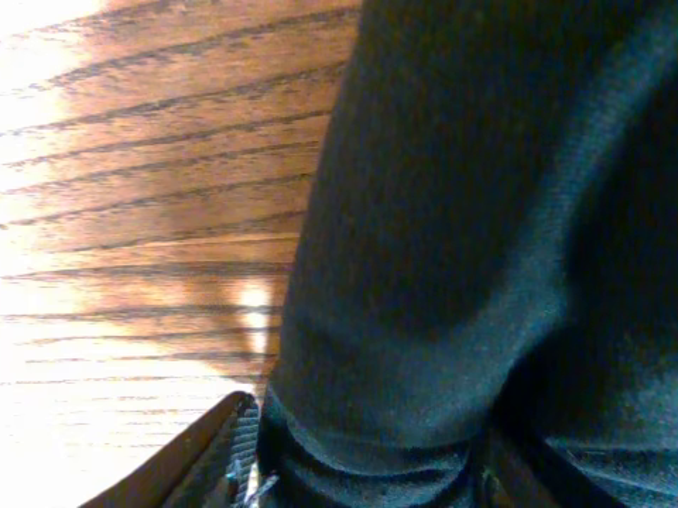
Q: how far are the fingertips from the black garment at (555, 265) (cm)?
4.9
